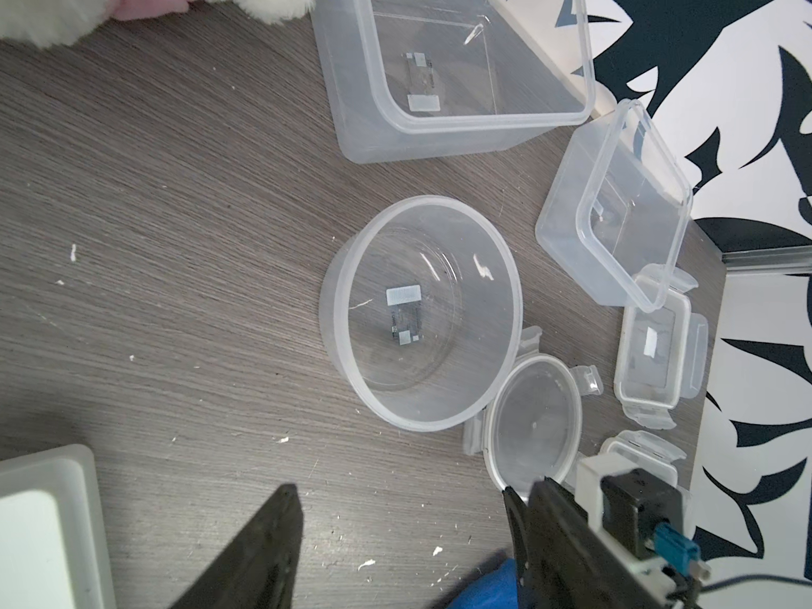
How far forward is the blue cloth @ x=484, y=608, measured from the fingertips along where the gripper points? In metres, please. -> 0.126 metres
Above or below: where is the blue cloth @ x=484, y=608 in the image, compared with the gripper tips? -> below
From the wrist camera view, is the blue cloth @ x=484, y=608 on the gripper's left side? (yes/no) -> no
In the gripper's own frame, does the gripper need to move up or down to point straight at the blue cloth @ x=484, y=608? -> down
